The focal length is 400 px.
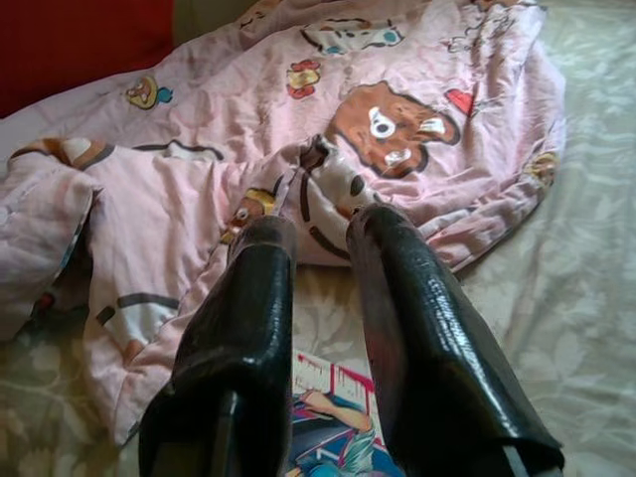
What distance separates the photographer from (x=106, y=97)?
664 millimetres

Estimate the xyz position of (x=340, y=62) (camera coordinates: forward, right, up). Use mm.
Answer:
(772, 55, 342)

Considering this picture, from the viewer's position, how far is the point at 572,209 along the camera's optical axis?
507mm

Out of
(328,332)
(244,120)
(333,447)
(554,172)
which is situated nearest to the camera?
(333,447)

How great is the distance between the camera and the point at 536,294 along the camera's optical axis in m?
0.43

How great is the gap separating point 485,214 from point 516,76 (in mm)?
370

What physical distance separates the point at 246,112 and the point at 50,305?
0.41 meters

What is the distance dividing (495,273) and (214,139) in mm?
444

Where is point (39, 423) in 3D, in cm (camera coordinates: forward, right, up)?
(36.6, -24.9, -17.0)

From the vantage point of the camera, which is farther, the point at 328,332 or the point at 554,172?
the point at 554,172

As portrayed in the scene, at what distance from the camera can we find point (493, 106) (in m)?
0.63

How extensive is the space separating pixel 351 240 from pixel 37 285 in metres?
0.38

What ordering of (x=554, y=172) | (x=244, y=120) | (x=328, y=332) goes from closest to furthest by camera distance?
(x=328, y=332)
(x=554, y=172)
(x=244, y=120)

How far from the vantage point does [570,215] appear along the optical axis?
0.50 m

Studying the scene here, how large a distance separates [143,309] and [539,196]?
0.48 m

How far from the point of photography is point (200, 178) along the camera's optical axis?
47.6 cm

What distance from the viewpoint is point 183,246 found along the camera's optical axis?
42.1 cm

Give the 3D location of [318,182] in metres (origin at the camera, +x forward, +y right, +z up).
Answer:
(0.439, 0.007, 0.060)

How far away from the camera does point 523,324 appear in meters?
0.40

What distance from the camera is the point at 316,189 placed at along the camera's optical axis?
43.7cm

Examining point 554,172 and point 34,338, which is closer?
point 34,338

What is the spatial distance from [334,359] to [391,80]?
52.3 centimetres
